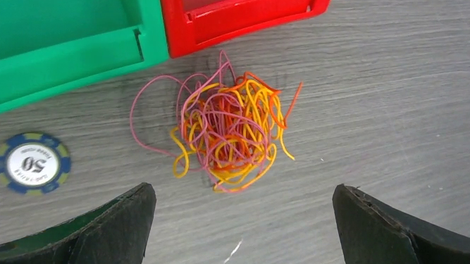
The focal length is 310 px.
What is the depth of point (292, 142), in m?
0.264
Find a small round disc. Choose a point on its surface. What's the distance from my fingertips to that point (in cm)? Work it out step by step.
Where the fingertips would meet: pixel (247, 191), depth: about 14.9 cm
Small round disc: pixel (33, 162), depth: about 19.0 cm
Forward = object depth - fingertip depth = 19.0 - 14.9 = 4.1 cm
Right of the fingertips: about -13.6 cm
Down from the fingertips: about -1.3 cm
Total distance = sqrt(forward^2 + right^2 + down^2) = sqrt(4.1^2 + (-13.6)^2 + (-1.3)^2) = 14.3 cm
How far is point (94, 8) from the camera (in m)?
0.189
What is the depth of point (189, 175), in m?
0.233
